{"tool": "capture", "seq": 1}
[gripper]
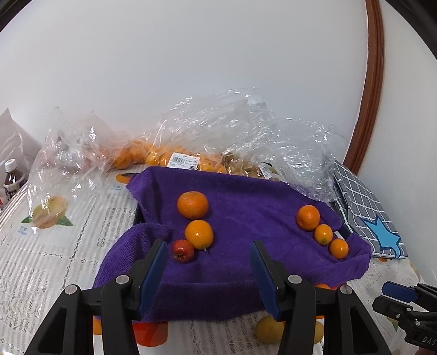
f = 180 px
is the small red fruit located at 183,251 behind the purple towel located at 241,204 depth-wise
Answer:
No.
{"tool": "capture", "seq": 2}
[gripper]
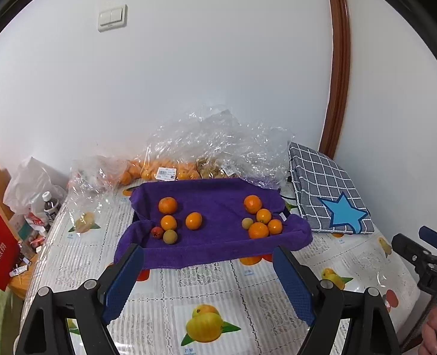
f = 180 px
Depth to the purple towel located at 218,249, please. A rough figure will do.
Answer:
About 29 centimetres.
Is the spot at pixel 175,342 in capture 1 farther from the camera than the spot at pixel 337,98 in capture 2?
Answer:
No.
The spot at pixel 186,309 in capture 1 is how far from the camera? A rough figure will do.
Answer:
About 12 centimetres.
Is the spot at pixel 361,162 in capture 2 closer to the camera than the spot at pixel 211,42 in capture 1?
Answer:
No.
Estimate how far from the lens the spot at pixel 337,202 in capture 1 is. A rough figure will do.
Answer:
About 36 centimetres.
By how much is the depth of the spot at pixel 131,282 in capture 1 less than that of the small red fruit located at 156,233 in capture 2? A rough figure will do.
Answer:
25 centimetres.
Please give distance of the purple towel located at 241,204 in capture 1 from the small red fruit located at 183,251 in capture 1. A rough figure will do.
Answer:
About 16 centimetres.
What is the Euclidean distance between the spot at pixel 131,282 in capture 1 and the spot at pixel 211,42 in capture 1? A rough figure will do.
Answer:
About 48 centimetres.
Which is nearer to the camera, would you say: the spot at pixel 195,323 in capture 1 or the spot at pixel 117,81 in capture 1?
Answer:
The spot at pixel 195,323 in capture 1.
